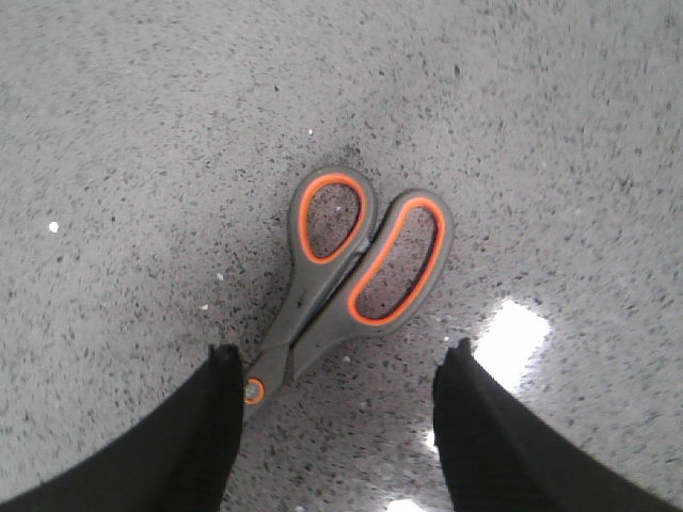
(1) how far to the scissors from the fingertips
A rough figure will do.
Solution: Approximately 12 centimeters.
